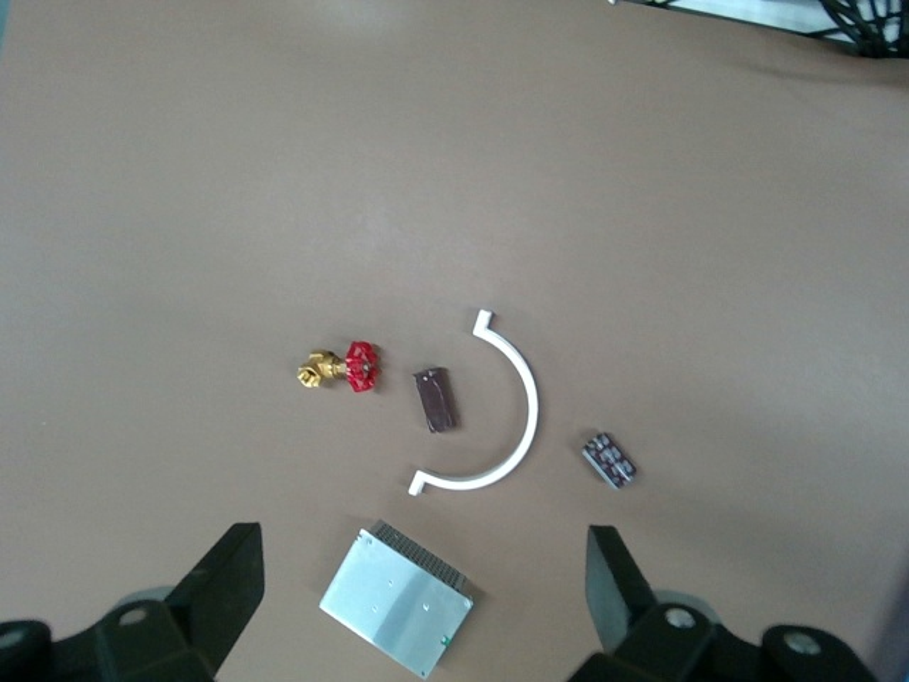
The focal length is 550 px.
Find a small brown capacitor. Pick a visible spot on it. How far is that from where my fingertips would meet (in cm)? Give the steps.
Where the fingertips would meet: pixel (424, 555), depth ≈ 16.4 cm
Small brown capacitor: pixel (438, 399), depth ≈ 54.3 cm
Ahead = object depth - fingertip depth = 54.3 - 16.4 = 37.9 cm
Right of the fingertips ≈ -1.0 cm
Down from the fingertips ≈ -1.0 cm
Distance = sqrt(ahead^2 + right^2 + down^2) = sqrt(37.9^2 + (-1.0)^2 + (-1.0)^2) = 37.9 cm
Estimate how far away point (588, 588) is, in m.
0.15
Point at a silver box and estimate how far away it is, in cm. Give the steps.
Position in the image: (396, 600)
Edge pixels: (340, 564), (450, 640)
Span in pixels = sqrt((450 - 340)^2 + (640 - 564)^2) = 134 px
Real span ≈ 13.1 cm
Depth = focal length * real span / span in pixels = 550 * 13.1 / 134 = 53.8 cm
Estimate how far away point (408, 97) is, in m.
0.56
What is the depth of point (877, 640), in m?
0.50
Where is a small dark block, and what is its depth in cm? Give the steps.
Position in the image: (610, 461)
Edge pixels: (591, 440), (628, 483)
Span in pixels = sqrt((628 - 591)^2 + (483 - 440)^2) = 57 px
Real span ≈ 5.2 cm
Depth = focal length * real span / span in pixels = 550 * 5.2 / 57 = 50.2 cm
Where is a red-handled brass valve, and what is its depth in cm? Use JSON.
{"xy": [344, 370], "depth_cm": 55.6}
